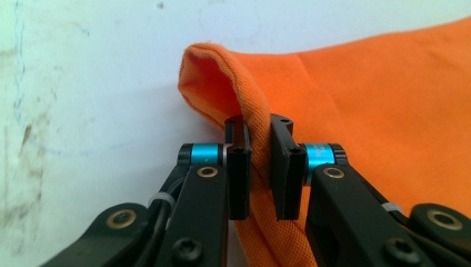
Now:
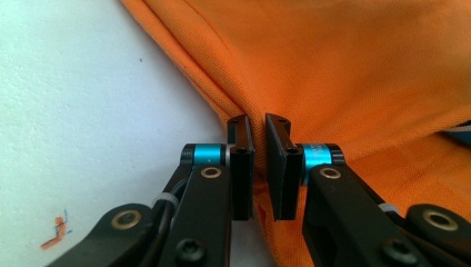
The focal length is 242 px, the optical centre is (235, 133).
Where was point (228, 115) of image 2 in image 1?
moved
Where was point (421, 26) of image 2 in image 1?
out of view
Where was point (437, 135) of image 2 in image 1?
out of view
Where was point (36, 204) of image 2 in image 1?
out of view
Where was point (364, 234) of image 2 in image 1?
on the gripper
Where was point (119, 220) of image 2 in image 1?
on the gripper
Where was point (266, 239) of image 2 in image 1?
moved
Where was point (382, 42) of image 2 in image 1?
out of view
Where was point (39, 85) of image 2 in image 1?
out of view
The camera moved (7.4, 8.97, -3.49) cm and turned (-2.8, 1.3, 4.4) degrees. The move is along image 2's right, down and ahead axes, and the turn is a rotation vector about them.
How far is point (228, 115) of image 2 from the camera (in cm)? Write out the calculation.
Same point in image 1: it moved, so can't triangulate
Depth by eye ≈ 11.0 cm
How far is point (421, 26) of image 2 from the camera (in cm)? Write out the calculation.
Same point in image 1: out of view, so can't triangulate
Depth by eye ≈ 17.4 cm
